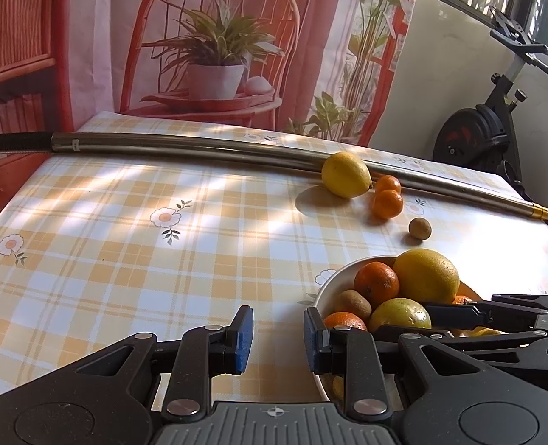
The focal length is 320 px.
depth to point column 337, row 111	97.2 centimetres
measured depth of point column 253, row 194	36.6 centimetres
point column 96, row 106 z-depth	52.5 centimetres
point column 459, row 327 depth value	20.1 centimetres
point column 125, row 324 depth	20.7 centimetres
